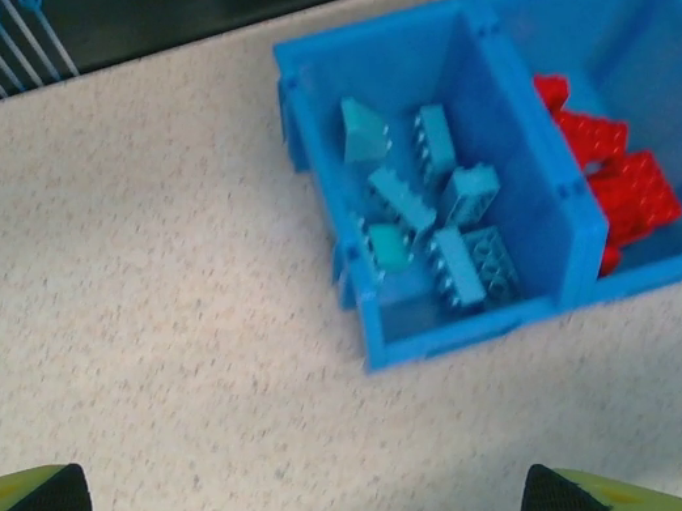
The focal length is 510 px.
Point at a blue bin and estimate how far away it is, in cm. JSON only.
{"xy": [636, 52], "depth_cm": 41.5}
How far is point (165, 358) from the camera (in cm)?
41.8
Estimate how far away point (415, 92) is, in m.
0.441
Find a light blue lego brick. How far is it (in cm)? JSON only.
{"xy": [367, 131], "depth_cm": 42.6}
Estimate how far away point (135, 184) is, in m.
0.466
